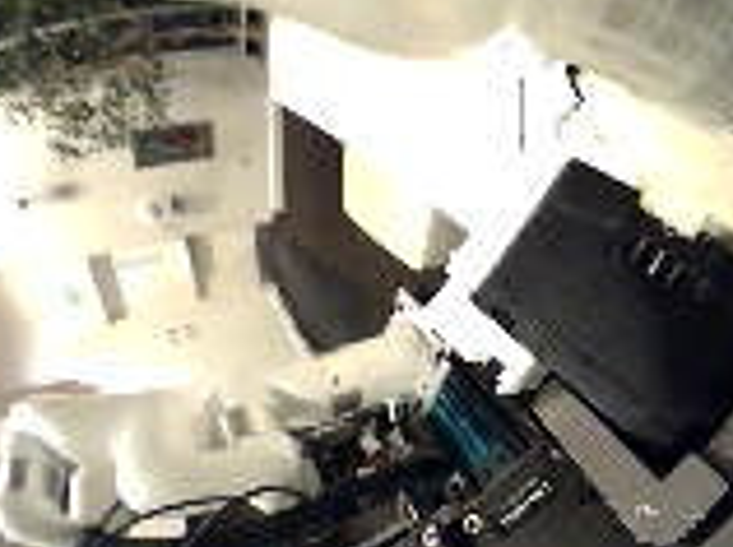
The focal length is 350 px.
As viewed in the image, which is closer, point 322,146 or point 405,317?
point 405,317

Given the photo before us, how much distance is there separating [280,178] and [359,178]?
2.34 m

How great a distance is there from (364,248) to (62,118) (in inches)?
77.95

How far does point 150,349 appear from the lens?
3550mm

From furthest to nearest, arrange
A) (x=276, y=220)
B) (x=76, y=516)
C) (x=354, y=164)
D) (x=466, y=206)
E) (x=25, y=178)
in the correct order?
(x=276, y=220), (x=25, y=178), (x=354, y=164), (x=466, y=206), (x=76, y=516)

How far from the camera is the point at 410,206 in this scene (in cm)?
113.1

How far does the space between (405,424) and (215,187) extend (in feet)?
10.62

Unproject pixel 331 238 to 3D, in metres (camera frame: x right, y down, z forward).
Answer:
(-0.255, -0.261, 2.598)

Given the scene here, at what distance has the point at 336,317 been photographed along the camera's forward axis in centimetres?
273.5

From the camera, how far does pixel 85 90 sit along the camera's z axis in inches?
59.25

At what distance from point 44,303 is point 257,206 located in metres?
2.56

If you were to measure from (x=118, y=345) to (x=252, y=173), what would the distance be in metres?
2.56

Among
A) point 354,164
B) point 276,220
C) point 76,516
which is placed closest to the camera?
point 76,516

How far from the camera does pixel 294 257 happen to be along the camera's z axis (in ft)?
11.29

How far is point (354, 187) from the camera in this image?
1446mm

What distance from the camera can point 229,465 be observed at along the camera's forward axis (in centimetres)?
30.9

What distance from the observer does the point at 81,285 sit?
2.96m

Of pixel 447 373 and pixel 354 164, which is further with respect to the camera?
pixel 354 164

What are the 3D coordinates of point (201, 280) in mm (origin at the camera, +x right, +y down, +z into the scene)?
(-1926, 56, 3855)

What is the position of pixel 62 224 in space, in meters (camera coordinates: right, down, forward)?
(-2.745, -0.522, 2.510)

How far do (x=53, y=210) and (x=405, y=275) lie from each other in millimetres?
3096

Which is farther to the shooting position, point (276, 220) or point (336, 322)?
point (276, 220)

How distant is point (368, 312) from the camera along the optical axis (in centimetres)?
226.1
